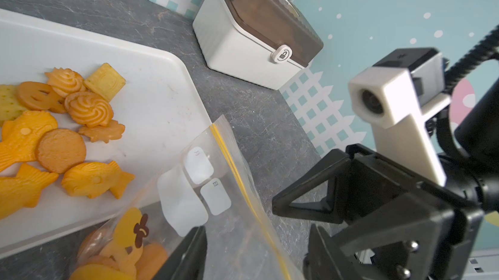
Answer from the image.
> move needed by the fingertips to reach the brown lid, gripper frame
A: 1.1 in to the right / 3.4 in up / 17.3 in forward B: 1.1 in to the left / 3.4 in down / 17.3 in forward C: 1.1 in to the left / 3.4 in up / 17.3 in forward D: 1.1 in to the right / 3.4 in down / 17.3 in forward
A
